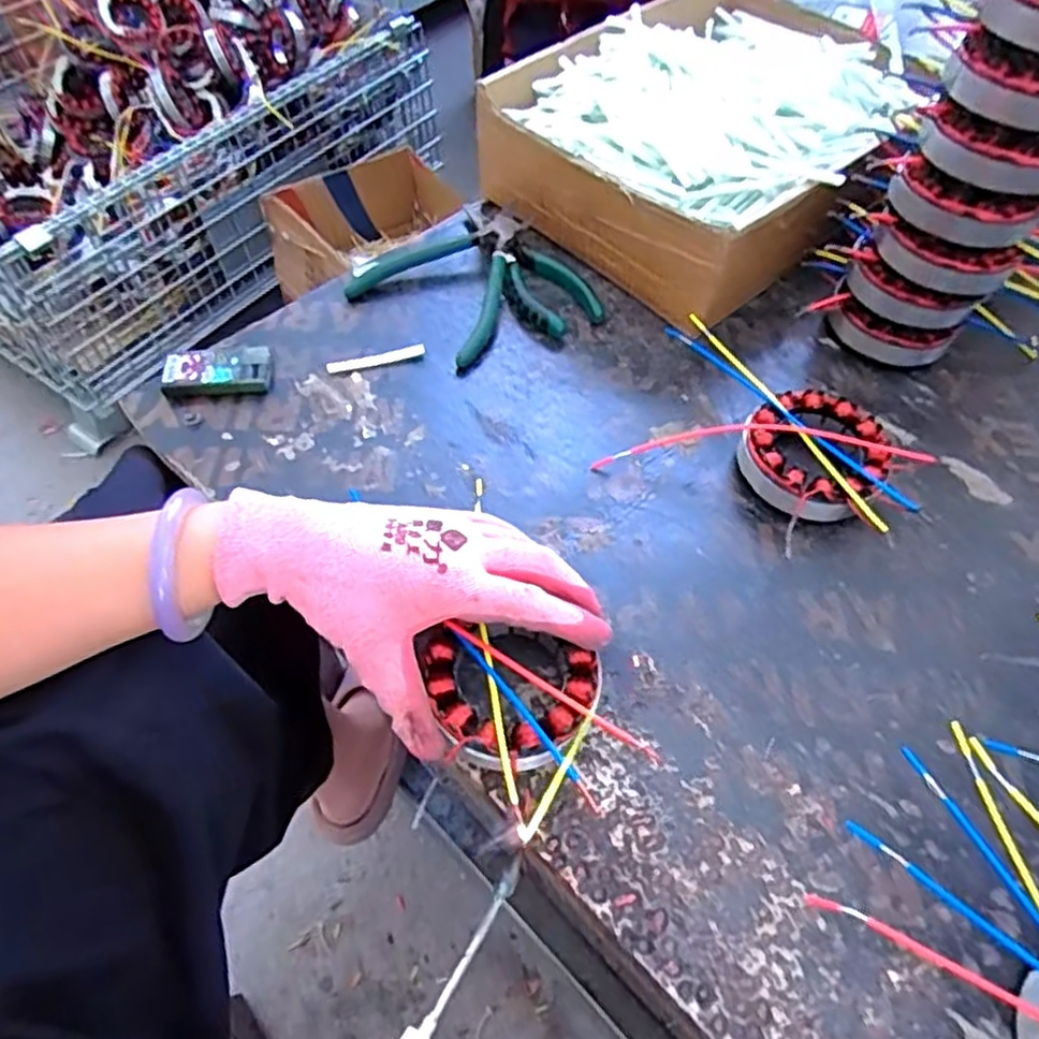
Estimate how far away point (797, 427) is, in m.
0.458
